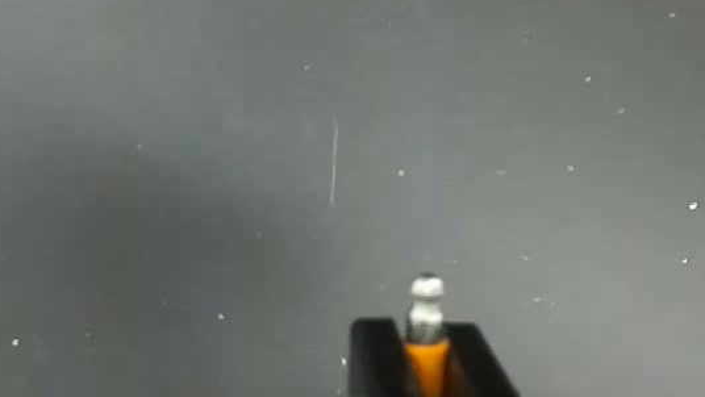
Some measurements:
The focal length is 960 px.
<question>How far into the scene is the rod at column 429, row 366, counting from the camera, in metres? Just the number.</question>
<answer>0.159</answer>
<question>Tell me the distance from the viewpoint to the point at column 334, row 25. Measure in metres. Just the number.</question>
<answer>0.268</answer>
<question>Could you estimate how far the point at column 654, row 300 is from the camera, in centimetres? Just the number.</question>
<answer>29.5</answer>
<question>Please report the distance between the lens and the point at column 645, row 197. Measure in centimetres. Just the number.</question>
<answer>29.1</answer>
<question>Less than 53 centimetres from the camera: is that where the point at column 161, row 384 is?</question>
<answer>yes</answer>
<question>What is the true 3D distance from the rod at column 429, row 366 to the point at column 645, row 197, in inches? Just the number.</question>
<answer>6.0</answer>
